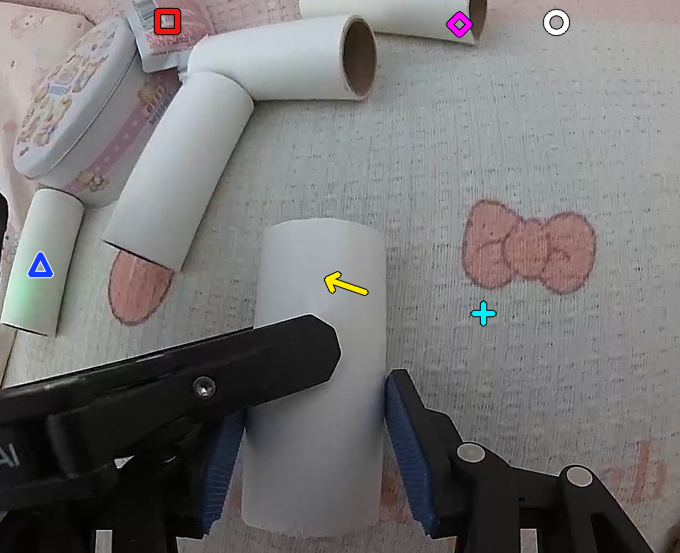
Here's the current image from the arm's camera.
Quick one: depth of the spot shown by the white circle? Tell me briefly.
15.2cm.
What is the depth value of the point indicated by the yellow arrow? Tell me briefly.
Close to 11.1cm.
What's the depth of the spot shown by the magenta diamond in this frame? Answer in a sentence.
The depth is 14.7cm.
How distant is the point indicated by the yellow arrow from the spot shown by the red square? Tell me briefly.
roughly 20.7cm
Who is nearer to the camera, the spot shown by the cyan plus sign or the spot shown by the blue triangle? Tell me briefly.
Closer: the spot shown by the cyan plus sign
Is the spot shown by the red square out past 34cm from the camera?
no
